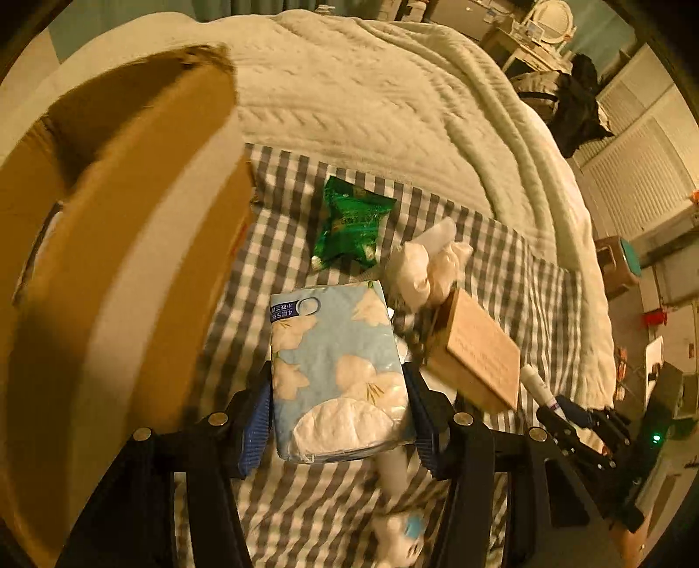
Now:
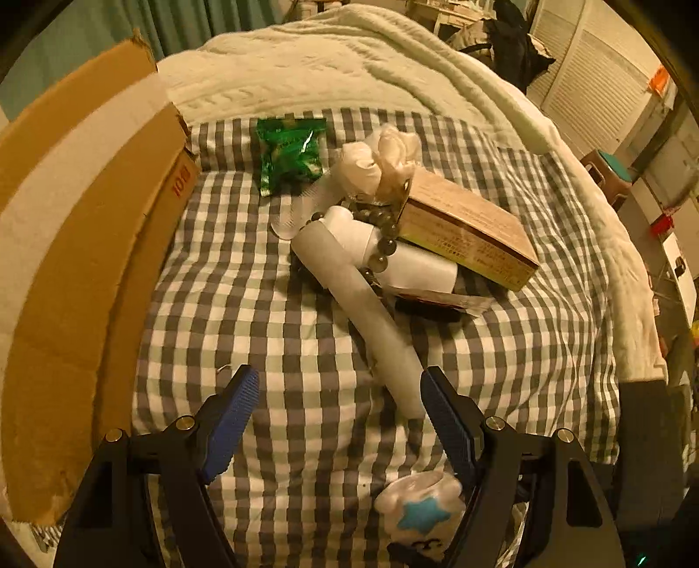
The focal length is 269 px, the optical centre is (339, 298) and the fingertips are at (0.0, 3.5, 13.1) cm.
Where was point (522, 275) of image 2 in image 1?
[499, 409]
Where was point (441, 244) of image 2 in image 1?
[452, 377]
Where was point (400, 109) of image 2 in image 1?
[466, 205]
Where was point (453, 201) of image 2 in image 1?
[477, 346]
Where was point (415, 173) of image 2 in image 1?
[458, 303]
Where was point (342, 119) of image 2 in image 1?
[410, 202]
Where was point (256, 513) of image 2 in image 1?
[255, 524]
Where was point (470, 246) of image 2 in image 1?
[473, 386]
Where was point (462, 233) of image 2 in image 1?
[472, 378]
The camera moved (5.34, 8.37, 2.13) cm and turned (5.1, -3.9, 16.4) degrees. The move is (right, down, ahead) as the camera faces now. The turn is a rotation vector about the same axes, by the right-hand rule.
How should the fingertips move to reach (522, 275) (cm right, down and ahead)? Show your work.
In image 1: (499, 409)
Lens distortion: too large to triangulate
Depth by eye ≈ 15.1 cm
Right of the camera ≈ 12.4 cm
Down from the camera ≈ -1.6 cm
Offset = (right, down, depth) - fingertips = (12.4, -1.6, 15.1) - (0.0, 3.5, 13.1) = (12.4, -5.1, 2.0) cm
Between the fingers? no
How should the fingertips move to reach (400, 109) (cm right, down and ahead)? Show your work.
In image 1: (466, 205)
Lens distortion: too large to triangulate
Depth by eye ≈ 22.6 cm
Right of the camera ≈ 6.4 cm
Down from the camera ≈ -19.8 cm
Offset = (right, down, depth) - fingertips = (6.4, -19.8, 22.6) - (0.0, 3.5, 13.1) = (6.4, -23.3, 9.5) cm
Between the fingers? no
